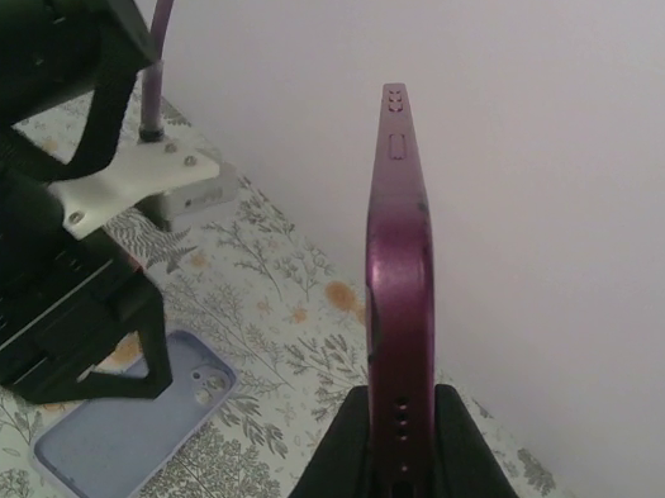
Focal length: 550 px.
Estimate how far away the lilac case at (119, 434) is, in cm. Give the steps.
True size ≈ 15.2 cm
Edges: (62, 492), (208, 346)
Apparent size = √((208 - 62)² + (492 - 346)²) = 206 px
Depth = focal length · true size / apparent size = 550 · 15.2 / 206 = 40.6 cm
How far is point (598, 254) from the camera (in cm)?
51.2
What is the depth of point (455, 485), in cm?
6.1
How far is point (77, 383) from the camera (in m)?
0.236
